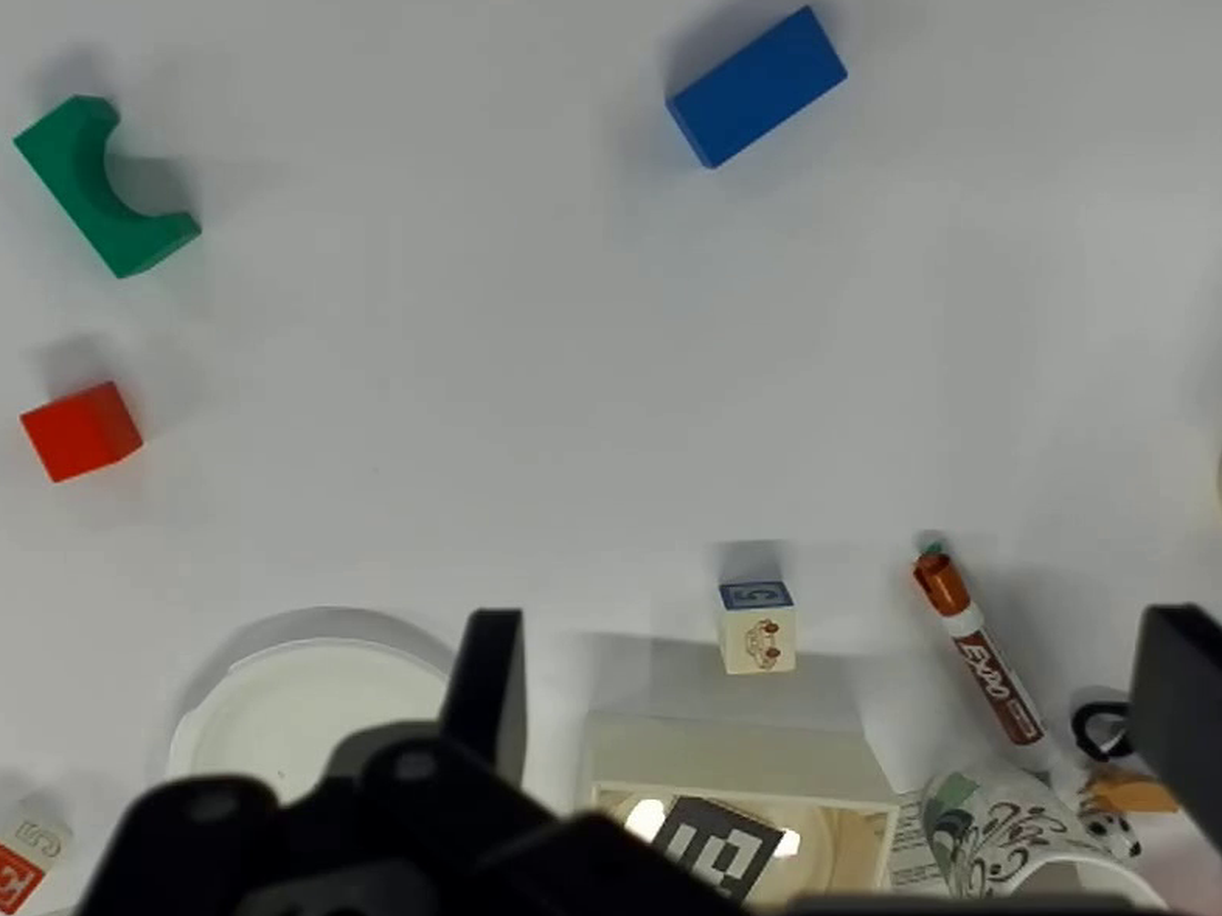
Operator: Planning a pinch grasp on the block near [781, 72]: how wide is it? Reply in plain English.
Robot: About 3.0 centimetres across.
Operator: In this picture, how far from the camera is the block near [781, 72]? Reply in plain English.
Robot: Somewhere near 42.8 centimetres.
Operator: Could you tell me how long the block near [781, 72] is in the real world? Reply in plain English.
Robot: It measures roughly 6.3 centimetres.
